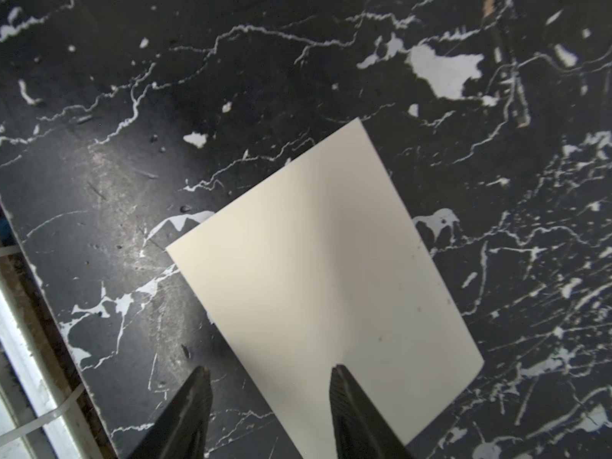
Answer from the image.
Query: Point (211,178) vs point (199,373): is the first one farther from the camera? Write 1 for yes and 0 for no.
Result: 1
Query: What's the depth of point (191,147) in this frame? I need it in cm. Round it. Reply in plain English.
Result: The depth of point (191,147) is 11 cm.
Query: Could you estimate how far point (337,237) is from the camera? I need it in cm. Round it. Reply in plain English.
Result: The camera sees point (337,237) at a depth of 13 cm.
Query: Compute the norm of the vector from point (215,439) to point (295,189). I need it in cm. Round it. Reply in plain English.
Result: In the real scene, point (215,439) and point (295,189) are separated by 12 cm, point to point.
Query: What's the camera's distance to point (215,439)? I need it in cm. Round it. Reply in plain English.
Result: The camera depth at point (215,439) is 12 cm.
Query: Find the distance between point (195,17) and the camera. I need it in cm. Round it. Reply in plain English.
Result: Seen from the camera, point (195,17) lies at a depth of 11 cm.
